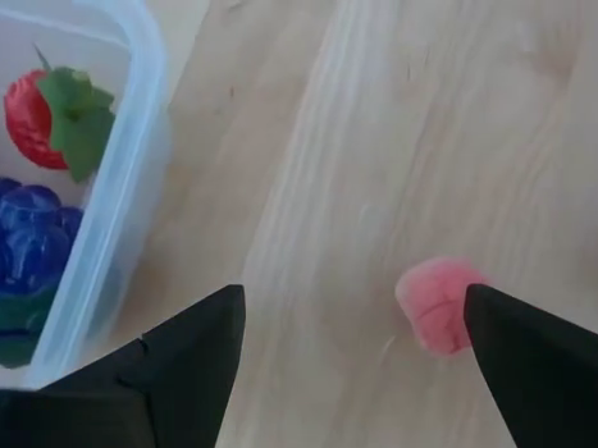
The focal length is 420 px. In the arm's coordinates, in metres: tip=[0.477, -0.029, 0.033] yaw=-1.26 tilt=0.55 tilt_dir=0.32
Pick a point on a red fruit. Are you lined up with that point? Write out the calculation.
Red fruit: pixel (28, 119)
Where the gripper would land: (351, 308)
Error right in the picture ≈ -0.097 m
Error up in the picture ≈ 0.056 m
Picture right, in the arm's axes = (cos(yaw), sin(yaw)) = (cos(-1.26), sin(-1.26)) = (0.306, -0.952)
Picture up, in the arm's axes = (-sin(yaw), cos(yaw)) = (0.952, 0.306)
Move = error right * picture right + error up * picture up = -0.097 * (0.306, -0.952) + 0.056 * (0.952, 0.306) = (0.024, 0.109) m
Goal = tip + move = (0.477, -0.029) + (0.024, 0.109) = (0.501, 0.080) m
Distance to move = sqrt(0.024^2 + 0.109^2) = 0.112 m
Lined up (within 0.02 m)? 0.112 >= 0.02, so no
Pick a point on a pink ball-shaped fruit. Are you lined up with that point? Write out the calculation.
Pink ball-shaped fruit: pixel (429, 292)
Where the gripper would land: (351, 308)
Error right in the picture ≈ 0.022 m
Error up in the picture ≈ 0.004 m
Picture right, in the arm's axes = (cos(yaw), sin(yaw)) = (cos(-1.26), sin(-1.26)) = (0.306, -0.952)
Picture up, in the arm's axes = (-sin(yaw), cos(yaw)) = (0.952, 0.306)
Move = error right * picture right + error up * picture up = 0.022 * (0.306, -0.952) + 0.004 * (0.952, 0.306) = (0.011, -0.020) m
Goal = tip + move = (0.477, -0.029) + (0.011, -0.020) = (0.488, -0.049) m
Distance to move = sqrt(0.011^2 + (-0.020)^2) = 0.023 m
Lined up (within 0.02 m)? 0.023 >= 0.02, so no
